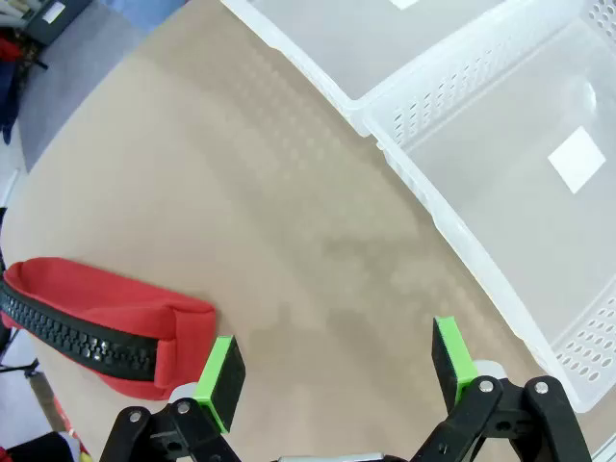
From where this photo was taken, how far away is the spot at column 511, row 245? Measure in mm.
roughly 219 millimetres
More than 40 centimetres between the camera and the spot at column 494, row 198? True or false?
false
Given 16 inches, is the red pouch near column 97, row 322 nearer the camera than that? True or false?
true
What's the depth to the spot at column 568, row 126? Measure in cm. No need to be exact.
roughly 22 centimetres
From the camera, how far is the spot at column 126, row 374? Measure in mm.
roughly 180 millimetres
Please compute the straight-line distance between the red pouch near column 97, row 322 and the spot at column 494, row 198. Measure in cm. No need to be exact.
roughly 27 centimetres
